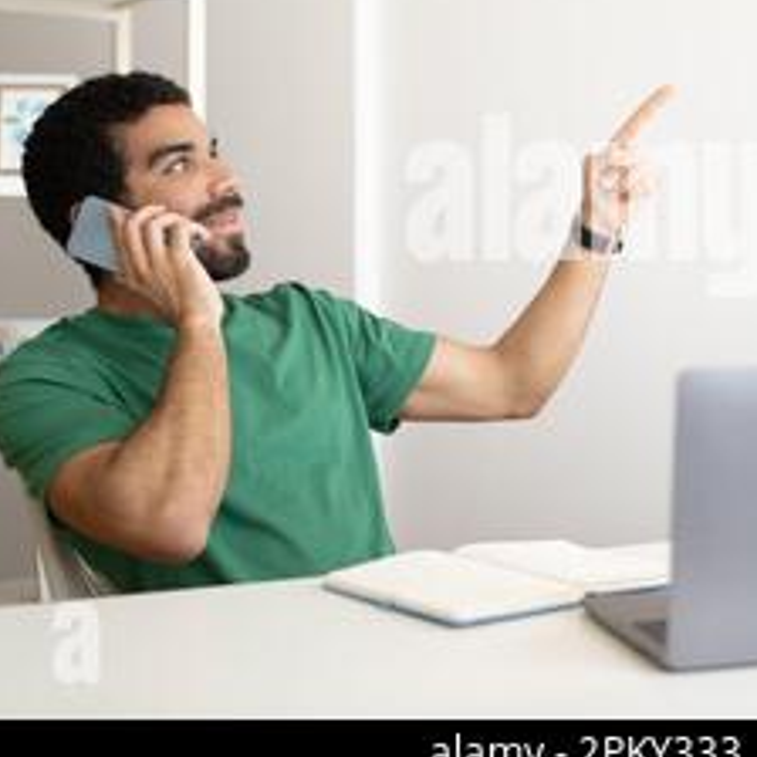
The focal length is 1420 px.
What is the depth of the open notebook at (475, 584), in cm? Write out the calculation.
Endpoints: (326, 589), (668, 549)
True size: about 28.9 cm
Size in the image = sqrt((668 - 326)^2 + (589 - 549)^2) = 344 px
Distance from the camera = focal length * true size / size in the image = 1420 * 28.9 / 344 = 119.3 cm
